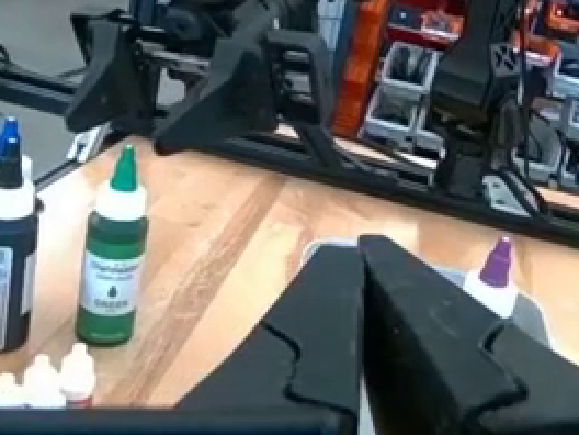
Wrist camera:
Q: If the image is cropped to the columns between its left edge and the green-tipped bottle located at [117, 233]'s center, is the white cap located at [5, 389]'s center inside the crop?
A: yes
Q: To pass between the green-tipped bottle located at [117, 233] and the white cap located at [5, 389] without going around either, which side of the green-tipped bottle located at [117, 233] should the fingers skim past, right or left?
A: left
Q: Trimming the picture strip by strip from its top, does the green-tipped bottle located at [117, 233] survive longer than the white cap located at [5, 389]?
A: no
